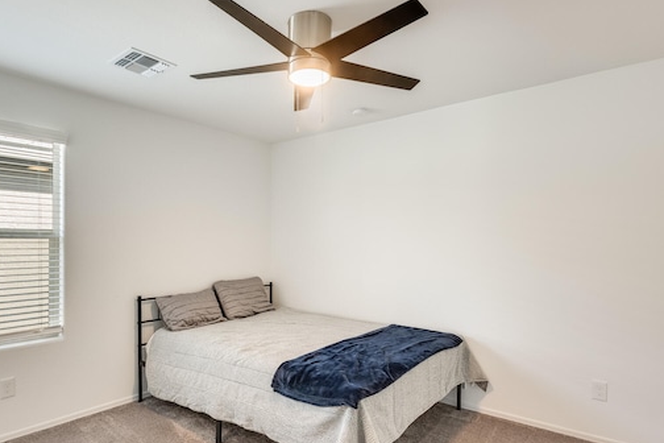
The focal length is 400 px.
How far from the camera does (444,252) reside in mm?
3387

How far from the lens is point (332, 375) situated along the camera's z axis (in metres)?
2.16

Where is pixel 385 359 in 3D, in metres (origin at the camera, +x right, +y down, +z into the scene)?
(0.32, 0.85, 2.43)

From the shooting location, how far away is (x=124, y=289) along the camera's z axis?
10.3 ft

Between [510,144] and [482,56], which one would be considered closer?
[482,56]

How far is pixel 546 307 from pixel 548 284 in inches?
6.7

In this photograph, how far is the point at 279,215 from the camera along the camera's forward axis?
451 centimetres

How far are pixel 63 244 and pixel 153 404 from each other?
146 cm

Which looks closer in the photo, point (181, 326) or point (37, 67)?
point (37, 67)

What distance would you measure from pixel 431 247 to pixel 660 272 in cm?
146

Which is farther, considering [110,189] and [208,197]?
[208,197]

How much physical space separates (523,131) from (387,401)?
2.18 metres

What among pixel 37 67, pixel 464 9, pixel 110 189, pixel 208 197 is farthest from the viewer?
pixel 208 197

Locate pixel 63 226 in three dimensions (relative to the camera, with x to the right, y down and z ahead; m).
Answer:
(-1.98, 0.04, 2.80)

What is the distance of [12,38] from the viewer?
7.02 ft

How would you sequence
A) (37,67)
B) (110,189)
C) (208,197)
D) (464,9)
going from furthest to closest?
(208,197) > (110,189) > (37,67) > (464,9)

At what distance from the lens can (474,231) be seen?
3.27 meters

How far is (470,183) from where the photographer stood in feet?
10.9

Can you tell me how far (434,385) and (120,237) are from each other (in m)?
2.63

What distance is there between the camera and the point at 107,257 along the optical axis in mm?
3037

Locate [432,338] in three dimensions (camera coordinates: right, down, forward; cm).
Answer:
(74, 87, 300)

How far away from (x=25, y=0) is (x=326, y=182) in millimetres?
2763

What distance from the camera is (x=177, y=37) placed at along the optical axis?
2.18 meters
